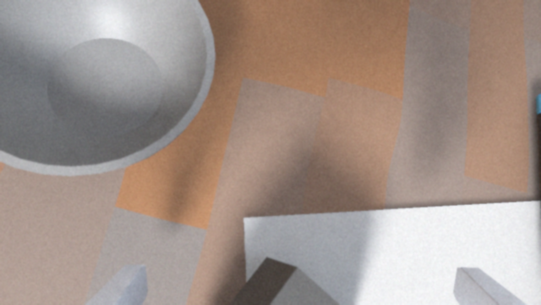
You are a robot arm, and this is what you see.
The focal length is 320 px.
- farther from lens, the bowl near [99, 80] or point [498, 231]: Point [498, 231].
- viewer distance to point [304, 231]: 14.5 centimetres.
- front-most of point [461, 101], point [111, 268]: Point [111, 268].
